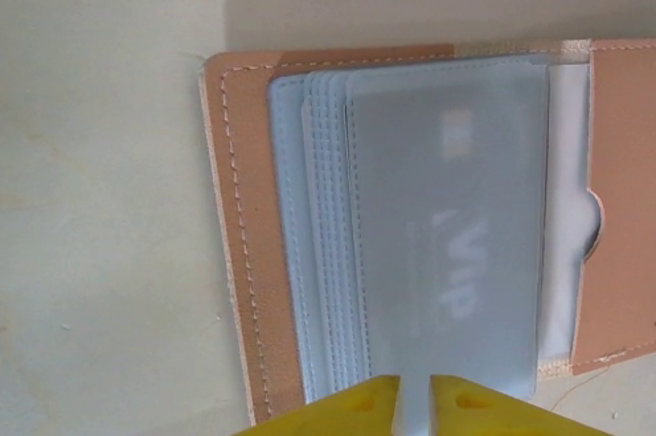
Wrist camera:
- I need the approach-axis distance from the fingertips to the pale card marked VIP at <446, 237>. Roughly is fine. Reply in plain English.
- Moving straight along its axis, the tool tip reaches the level of the pale card marked VIP at <446, 237> after 0.04 meters.
